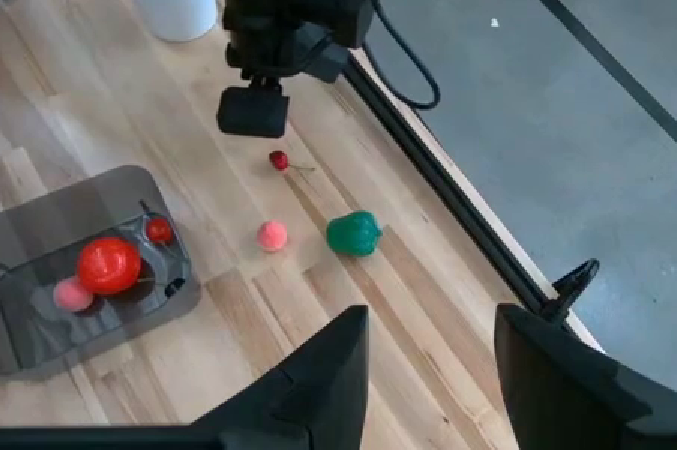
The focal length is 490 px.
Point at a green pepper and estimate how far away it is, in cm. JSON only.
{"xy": [355, 231], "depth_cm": 50.9}
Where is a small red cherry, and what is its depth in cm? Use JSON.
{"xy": [158, 225], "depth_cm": 50.2}
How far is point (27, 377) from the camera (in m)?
0.441
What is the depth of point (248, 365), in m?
0.484
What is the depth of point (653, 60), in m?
1.932
